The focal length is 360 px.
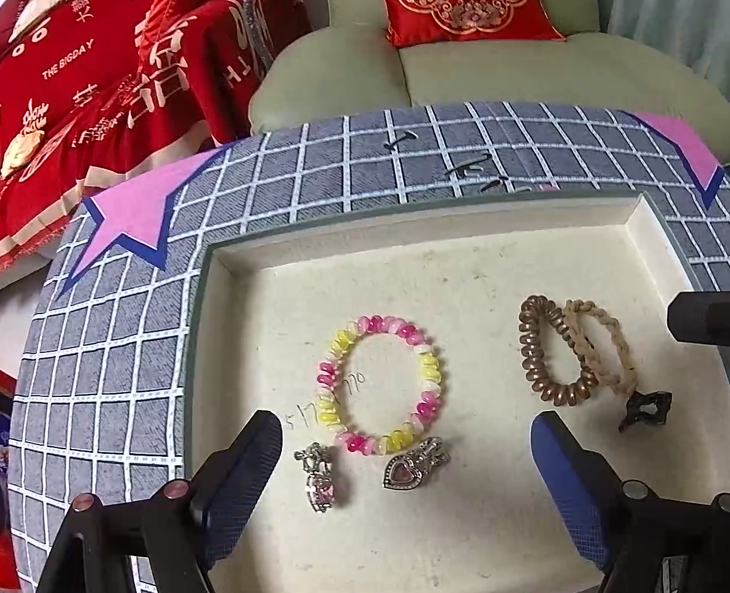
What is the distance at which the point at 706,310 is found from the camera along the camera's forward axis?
81 mm

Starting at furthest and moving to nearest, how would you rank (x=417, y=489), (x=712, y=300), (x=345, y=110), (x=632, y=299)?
(x=345, y=110) > (x=632, y=299) > (x=417, y=489) > (x=712, y=300)

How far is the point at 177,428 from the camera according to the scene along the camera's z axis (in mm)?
185

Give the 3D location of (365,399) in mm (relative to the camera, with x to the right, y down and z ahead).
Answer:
(0, 51, 176)

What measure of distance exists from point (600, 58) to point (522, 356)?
781 millimetres

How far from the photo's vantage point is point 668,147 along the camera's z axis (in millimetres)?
253

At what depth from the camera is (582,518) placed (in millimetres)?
61

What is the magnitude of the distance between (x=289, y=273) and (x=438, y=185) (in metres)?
0.120

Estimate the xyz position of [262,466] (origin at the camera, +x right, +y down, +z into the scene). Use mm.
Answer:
(-30, 47, 91)

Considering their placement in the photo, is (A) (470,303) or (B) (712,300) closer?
(B) (712,300)

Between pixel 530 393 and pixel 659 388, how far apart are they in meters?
0.084

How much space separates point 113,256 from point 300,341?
21.8cm

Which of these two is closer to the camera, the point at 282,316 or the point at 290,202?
the point at 282,316

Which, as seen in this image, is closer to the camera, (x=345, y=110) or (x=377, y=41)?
(x=345, y=110)

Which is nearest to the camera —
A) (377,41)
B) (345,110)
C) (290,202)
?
(290,202)

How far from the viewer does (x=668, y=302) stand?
0.171 metres

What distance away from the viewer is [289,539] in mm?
146

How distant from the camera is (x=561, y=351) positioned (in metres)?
0.171

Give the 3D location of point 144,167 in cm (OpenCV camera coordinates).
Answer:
(-50.6, -29.6, 67.7)

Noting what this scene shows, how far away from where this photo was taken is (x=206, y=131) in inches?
26.38

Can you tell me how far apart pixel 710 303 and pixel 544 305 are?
3.72 inches

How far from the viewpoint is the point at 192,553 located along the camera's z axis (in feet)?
0.163

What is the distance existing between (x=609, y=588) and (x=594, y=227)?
0.760ft
